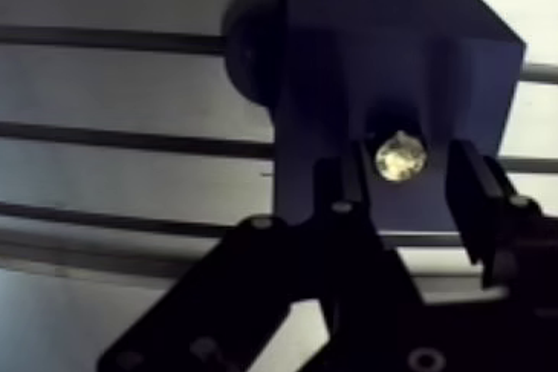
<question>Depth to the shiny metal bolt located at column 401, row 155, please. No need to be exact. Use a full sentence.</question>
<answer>The camera sees the shiny metal bolt located at column 401, row 155 at a depth of 17 centimeters.</answer>
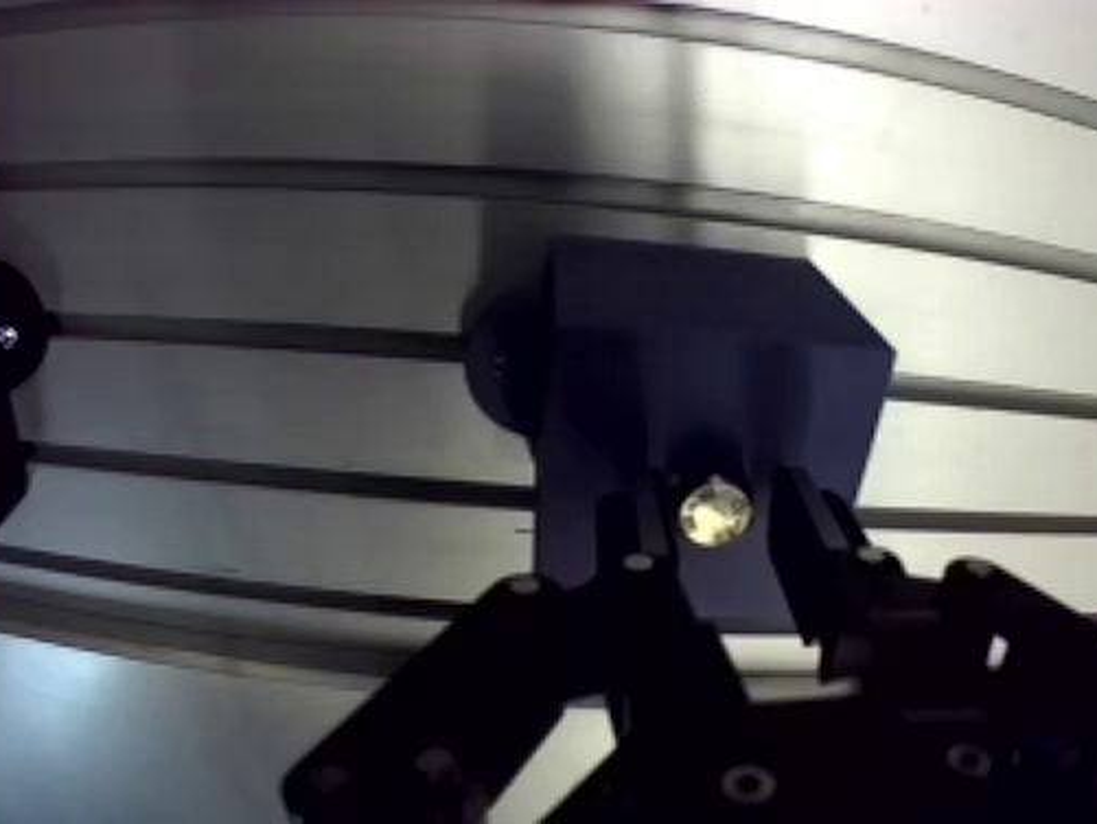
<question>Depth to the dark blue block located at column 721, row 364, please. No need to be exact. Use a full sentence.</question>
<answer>The camera sees the dark blue block located at column 721, row 364 at a depth of 17 centimeters.</answer>
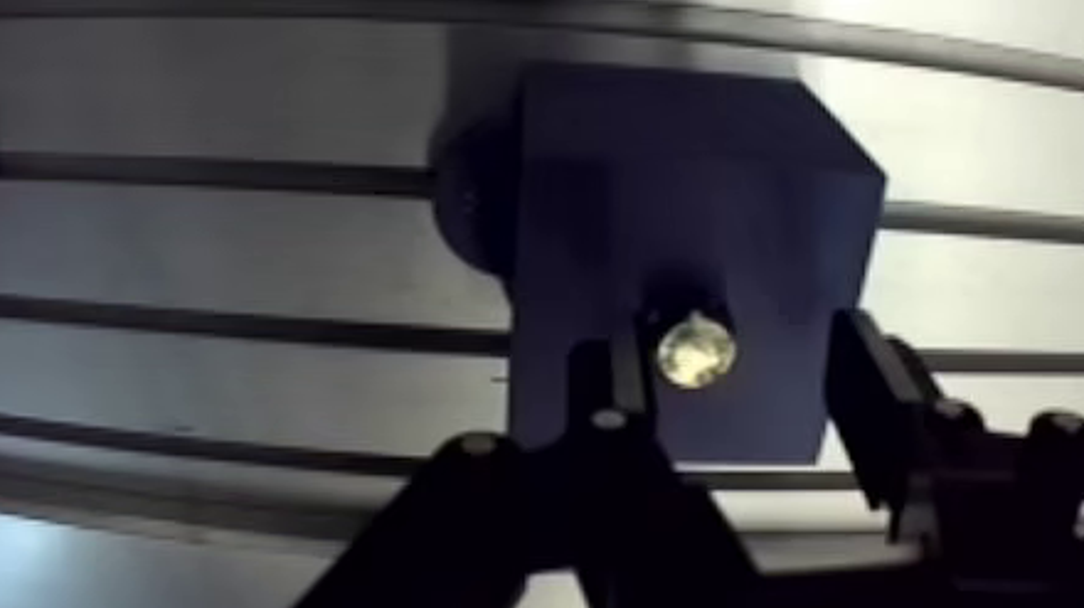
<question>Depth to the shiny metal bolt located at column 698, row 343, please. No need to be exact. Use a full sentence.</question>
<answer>The camera sees the shiny metal bolt located at column 698, row 343 at a depth of 19 centimeters.</answer>
